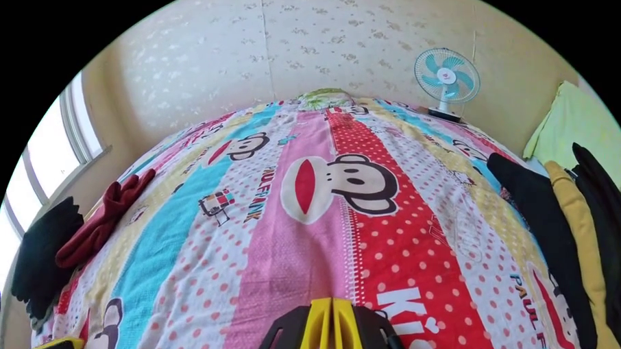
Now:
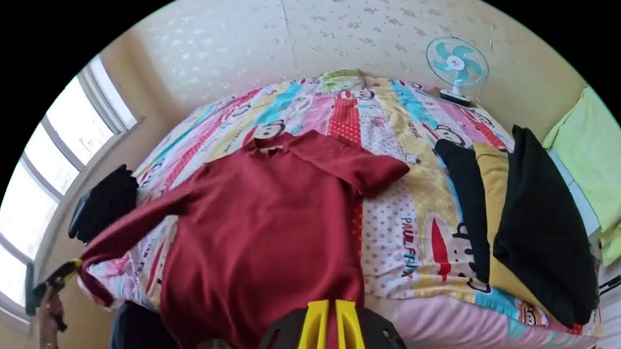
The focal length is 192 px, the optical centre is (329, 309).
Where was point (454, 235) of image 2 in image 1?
[552, 291]
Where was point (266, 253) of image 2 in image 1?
out of view
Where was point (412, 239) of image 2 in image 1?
[533, 313]
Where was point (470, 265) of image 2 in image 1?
[575, 332]
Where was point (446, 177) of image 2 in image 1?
[507, 203]
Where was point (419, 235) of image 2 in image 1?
[534, 302]
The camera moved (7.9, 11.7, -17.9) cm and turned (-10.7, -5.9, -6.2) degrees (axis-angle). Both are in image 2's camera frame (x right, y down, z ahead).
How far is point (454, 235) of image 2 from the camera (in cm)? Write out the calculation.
Match in image 1: (552, 291)
Lens distortion: too large to triangulate
Estimated depth ≈ 28.6 cm
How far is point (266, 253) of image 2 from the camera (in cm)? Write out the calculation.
Match in image 1: out of view, so can't triangulate
Estimated depth ≈ 27.6 cm
